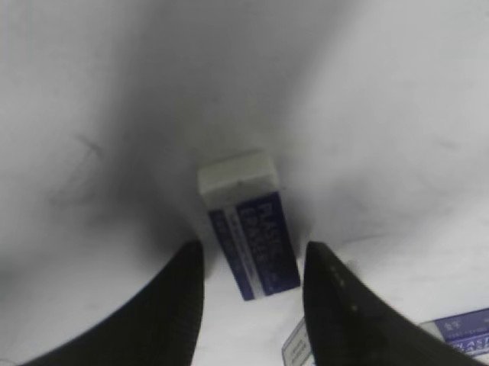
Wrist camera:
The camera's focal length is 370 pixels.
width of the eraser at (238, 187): 0.8 inches
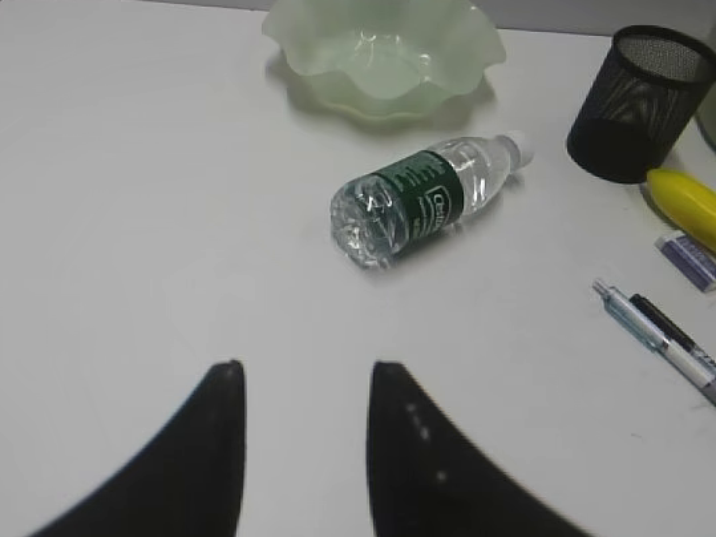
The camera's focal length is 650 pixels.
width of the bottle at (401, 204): 2.2 inches
